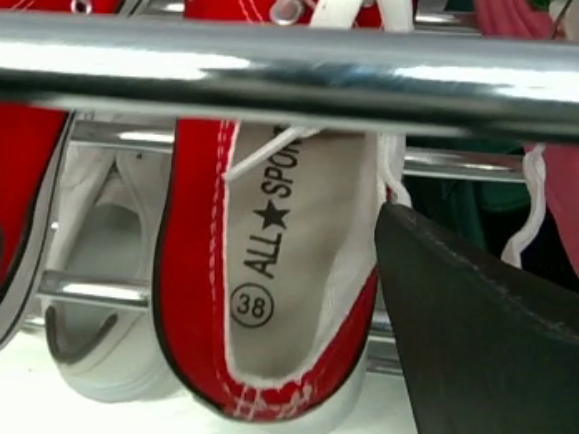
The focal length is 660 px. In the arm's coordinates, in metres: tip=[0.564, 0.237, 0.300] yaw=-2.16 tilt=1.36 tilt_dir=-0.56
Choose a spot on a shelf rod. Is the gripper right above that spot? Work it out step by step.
Shelf rod: pixel (173, 67)
Going straight down, the gripper lands at: (197, 245)
Error right in the image ≈ 0.013 m (as if seen from straight overhead; perspective puts the point's pixel left of the landing spot)
Error up in the image ≈ -0.014 m (as if seen from straight overhead; perspective puts the point's pixel above the landing spot)
Image right, in the arm's axes = (cos(yaw), sin(yaw)) = (cos(-2.16), sin(-2.16)) = (-0.556, -0.831)
Image up, in the arm's axes = (-sin(yaw), cos(yaw)) = (0.831, -0.556)
Move = error right * image right + error up * image up = 0.013 * (-0.556, -0.831) + (-0.014) * (0.831, -0.556) = (-0.019, -0.003) m
New position = tip + move = (0.564, 0.237) + (-0.019, -0.003) = (0.545, 0.234) m
Distance to move = sqrt((-0.019)^2 + (-0.003)^2) = 0.019 m
Lined up (within 0.02 m)? 0.019 < 0.02, so yes
